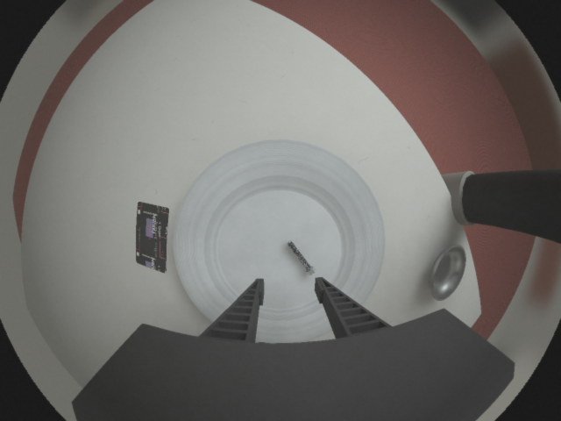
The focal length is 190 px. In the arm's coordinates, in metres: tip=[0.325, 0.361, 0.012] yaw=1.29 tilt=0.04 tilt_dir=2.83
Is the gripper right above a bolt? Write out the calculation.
Bolt: at (302, 260)
Spot straight below the gripper: (286, 266)
Error right in the image ≈ 0.016 m
Error up in the image ≈ 0.010 m
Image right, in the arm's axes = (cos(yaw), sin(yaw)) = (cos(1.29), sin(1.29)) = (0.277, 0.961)
Image up, in the arm's axes = (-sin(yaw), cos(yaw)) = (-0.961, 0.277)
Move = error right × image right + error up × image up = 0.016 × (0.277, 0.961) + 0.010 × (-0.961, 0.277) = (-0.005, 0.018) m
Target = tip + move = (0.325, 0.361) + (-0.005, 0.018) = (0.320, 0.379) m
Distance to move = √((-0.005)² + 0.018²) = 0.019 m
Lined up (within 0.02 m)? 0.019 < 0.02, so yes
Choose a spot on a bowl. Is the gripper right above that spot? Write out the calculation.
Bowl: at (447, 272)
Spot straight below the gripper: (286, 266)
Error right in the image ≈ 0.267 m
Error up in the image ≈ -0.042 m
Image right, in the arm's axes = (cos(yaw), sin(yaw)) = (cos(1.29), sin(1.29)) = (0.277, 0.961)
Image up, in the arm's axes = (-sin(yaw), cos(yaw)) = (-0.961, 0.277)
Move = error right × image right + error up × image up = 0.267 × (0.277, 0.961) + (-0.042) × (-0.961, 0.277) = (0.114, 0.245) m
Target = tip + move = (0.325, 0.361) + (0.114, 0.245) = (0.439, 0.606) m
Distance to move = √(0.114² + 0.245²) = 0.270 m
Lined up (within 0.02 m)? 0.270 ≥ 0.02, so no
